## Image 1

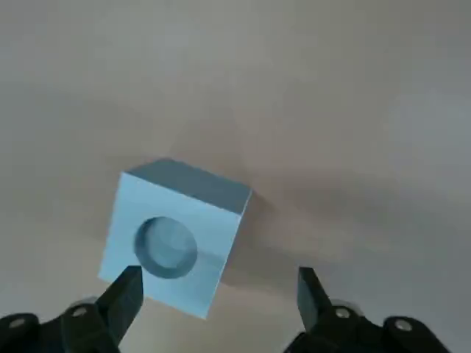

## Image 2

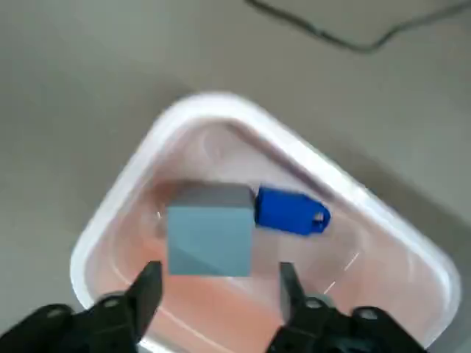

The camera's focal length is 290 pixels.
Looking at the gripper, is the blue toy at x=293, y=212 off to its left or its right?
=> Right!
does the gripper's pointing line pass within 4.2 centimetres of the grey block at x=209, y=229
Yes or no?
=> Yes
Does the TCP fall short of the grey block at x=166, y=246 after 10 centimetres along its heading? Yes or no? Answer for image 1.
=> No
